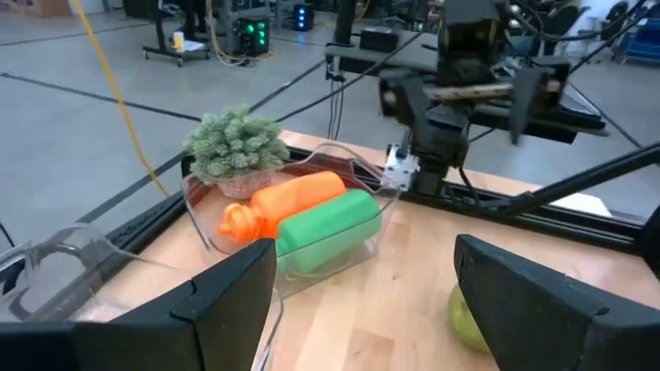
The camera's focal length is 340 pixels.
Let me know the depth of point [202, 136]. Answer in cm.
Depth: 49.4 cm.
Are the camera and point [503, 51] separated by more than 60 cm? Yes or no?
No.
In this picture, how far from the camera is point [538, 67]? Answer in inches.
Point [538, 67] sits about 12.1 in away.
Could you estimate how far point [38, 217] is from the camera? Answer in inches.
65.3 in or so.
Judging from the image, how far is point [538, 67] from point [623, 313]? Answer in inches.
Straight line: 12.4 in.
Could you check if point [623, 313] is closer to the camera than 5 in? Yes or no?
Yes.
